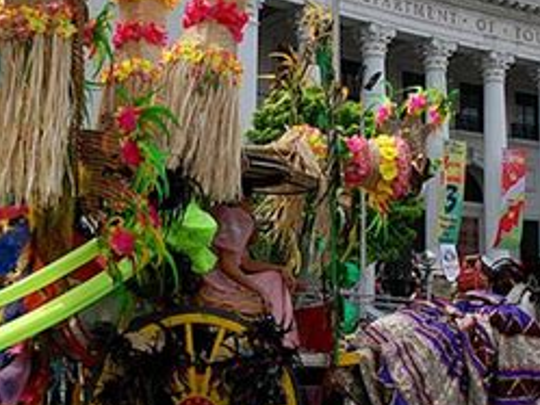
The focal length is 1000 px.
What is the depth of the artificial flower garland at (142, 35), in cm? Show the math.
Opposite edges: (112, 35), (166, 33)
Actual size ≈ 36.8 cm
Size in the image = √((166 - 112)² + (35 - 33)²) = 54 px
Depth = focal length · actual size / size in the image = 1000 · 36.8 / 54 = 681.5 cm
